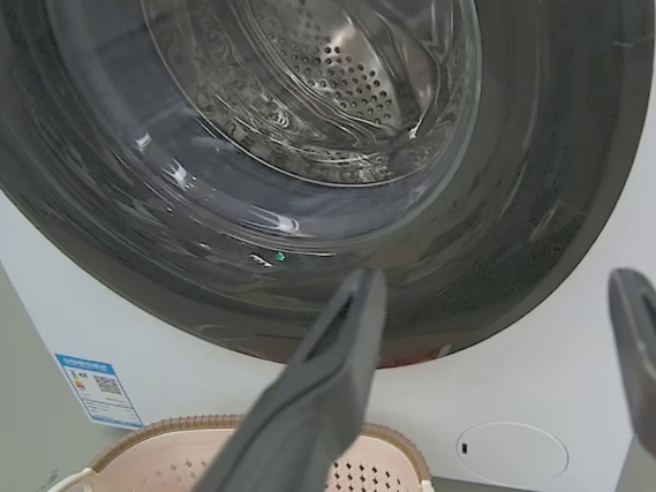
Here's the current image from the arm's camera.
From the viewpoint of this photo, the surface at [219, 333] is 536 millimetres away.
Between the surface at [329, 198] and the surface at [89, 316], the one closer to the camera is the surface at [329, 198].
The distance from the camera to the surface at [296, 6] is 441 millimetres.
The camera's distance to the surface at [119, 35] comes out to 477 millimetres.
The depth of the surface at [306, 45] is 456 millimetres.
The distance between the lens and the surface at [397, 33] is 416 millimetres.
The actual distance between the surface at [219, 333] and the surface at [397, 33] is close to 294 millimetres.
